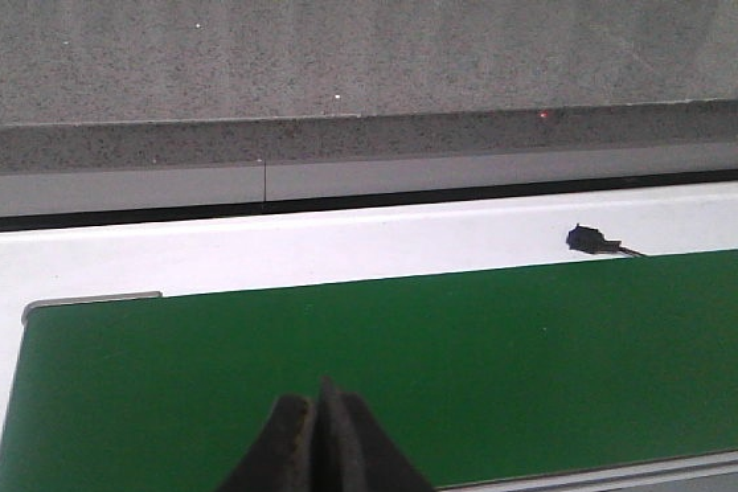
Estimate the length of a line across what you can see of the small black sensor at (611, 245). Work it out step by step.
Actual span ≈ 5.9 cm
Edge pixels: (568, 235), (638, 251)
Span in the image = √((638 − 568)² + (251 − 235)²) = 72 px
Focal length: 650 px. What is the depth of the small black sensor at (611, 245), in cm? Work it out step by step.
Distance from the camera = focal length × actual span / span in the image = 650 × 5.9 / 72 = 53.3 cm
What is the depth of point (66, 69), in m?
0.56
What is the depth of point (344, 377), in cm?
35.7
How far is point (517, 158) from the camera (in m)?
0.59
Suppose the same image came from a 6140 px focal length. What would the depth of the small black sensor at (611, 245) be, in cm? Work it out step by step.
Distance from the camera = focal length × actual span / span in the image = 6140 × 5.9 / 72 = 503.1 cm
